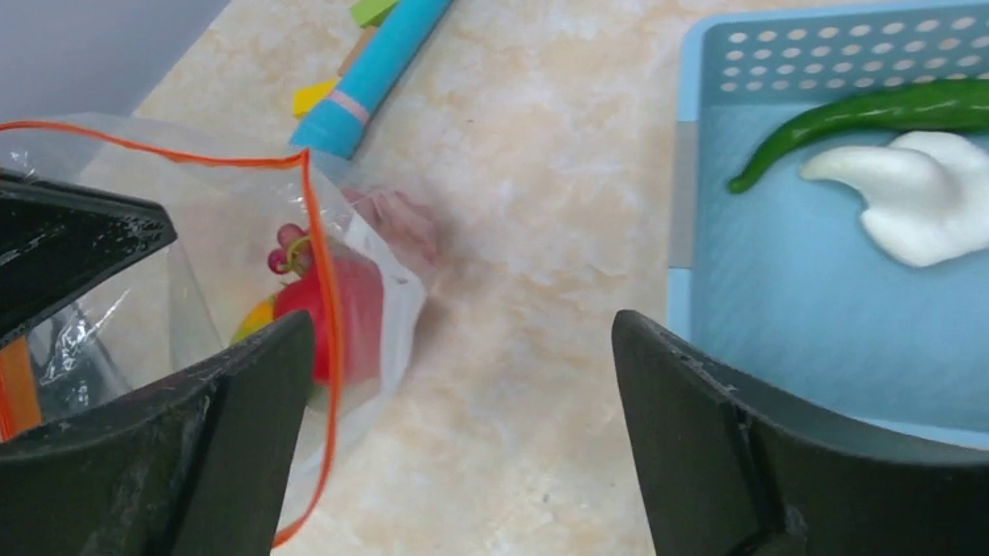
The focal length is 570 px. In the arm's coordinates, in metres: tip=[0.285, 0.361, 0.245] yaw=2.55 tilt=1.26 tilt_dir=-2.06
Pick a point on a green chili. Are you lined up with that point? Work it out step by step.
Green chili: at (968, 107)
Going straight down, the gripper lands at: (574, 405)
Error right in the image ≈ 0.230 m
Error up in the image ≈ 0.146 m
Image right, in the arm's axes = (cos(yaw), sin(yaw)) = (cos(2.55), sin(2.55)) = (-0.830, 0.558)
Image up, in the arm's axes = (-sin(yaw), cos(yaw)) = (-0.558, -0.830)
Move = error right × image right + error up × image up = 0.230 × (-0.830, 0.558) + 0.146 × (-0.558, -0.830) = (-0.272, 0.007) m
New position = tip + move = (0.285, 0.361) + (-0.272, 0.007) = (0.013, 0.368) m
Distance to move = √((-0.272)² + 0.007²) = 0.272 m
Lined up (within 0.02 m)? 0.272 ≥ 0.02, so no
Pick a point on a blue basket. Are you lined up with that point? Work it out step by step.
Blue basket: at (890, 341)
Going straight down, the gripper lands at: (574, 405)
Error right in the image ≈ 0.177 m
Error up in the image ≈ 0.027 m
Image right, in the arm's axes = (cos(yaw), sin(yaw)) = (cos(2.55), sin(2.55)) = (-0.830, 0.558)
Image up, in the arm's axes = (-sin(yaw), cos(yaw)) = (-0.558, -0.830)
Move = error right × image right + error up × image up = 0.177 × (-0.830, 0.558) + 0.027 × (-0.558, -0.830) = (-0.162, 0.076) m
New position = tip + move = (0.285, 0.361) + (-0.162, 0.076) = (0.123, 0.437) m
Distance to move = √((-0.162)² + 0.076²) = 0.179 m
Lined up (within 0.02 m)? 0.179 ≥ 0.02, so no
